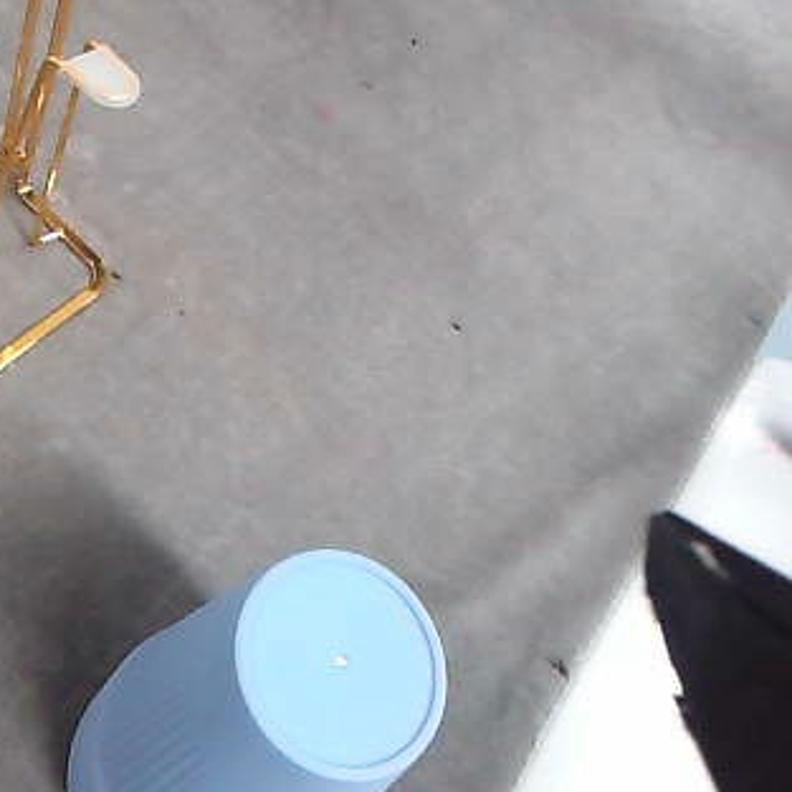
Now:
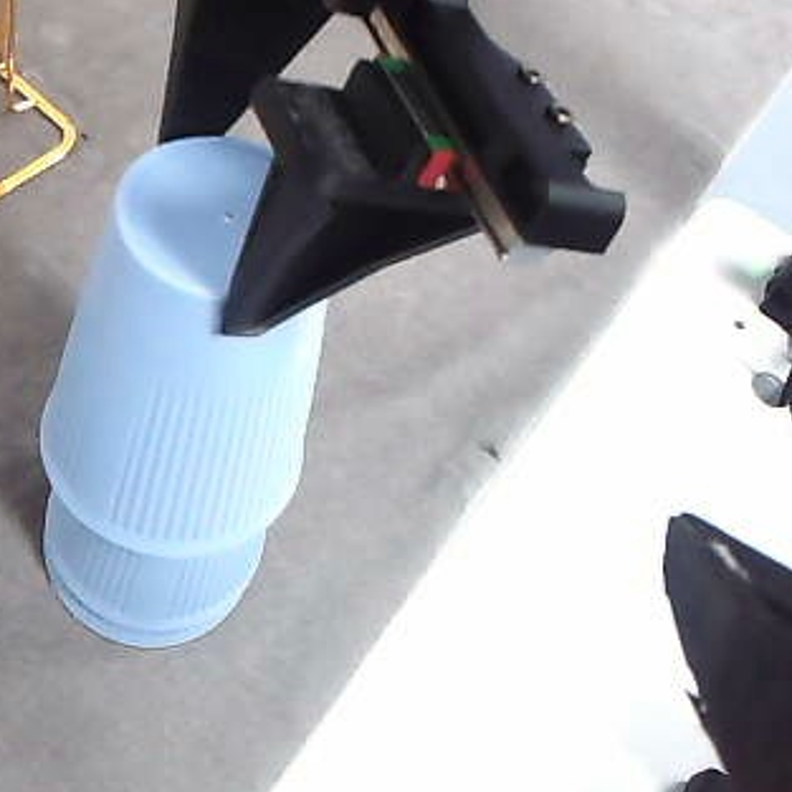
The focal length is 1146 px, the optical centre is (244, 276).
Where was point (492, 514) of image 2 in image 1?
[563, 747]
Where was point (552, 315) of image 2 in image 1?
[616, 498]
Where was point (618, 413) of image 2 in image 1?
hidden
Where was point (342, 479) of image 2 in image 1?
hidden
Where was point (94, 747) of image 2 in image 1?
out of view
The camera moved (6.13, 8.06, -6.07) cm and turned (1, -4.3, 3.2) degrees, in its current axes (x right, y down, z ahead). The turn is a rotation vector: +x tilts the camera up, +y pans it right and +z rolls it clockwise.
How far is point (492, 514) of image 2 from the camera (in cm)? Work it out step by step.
Same point in image 1: (563, 747)
Lens distortion: small
With the camera's turn undone = (563, 747) rotated by (-1, 4.3, -3.2) degrees = (688, 761)
Shift in y = 761 − 514 = 247 px
Pixels from centre = 761 − 276 = 485 px
Depth = (focal length × move down − pixels from centre × move ahead) ÷ shift = (1146 × 8.06 − 485 × (-6.07)) ÷ 247 = (9236.76 − (-2943.95)) ÷ 247 = 12180.71 ÷ 247 = 49.3 cm
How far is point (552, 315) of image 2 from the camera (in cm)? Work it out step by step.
Same point in image 1: (616, 498)
Lens distortion: small
With the camera's turn undone = (616, 498) rotated by (-1, 4.3, -3.2) degrees = (728, 501)
Shift in y = 501 − 315 = 186 px
Pixels from centre = 501 − 276 = 225 px
Depth = (focal length × move down − pixels from centre × move ahead) ÷ shift = (1146 × 8.06 − 225 × (-6.07)) ÷ 186 = (9236.76 − (-1365.75)) ÷ 186 = 10602.51 ÷ 186 = 57.0 cm
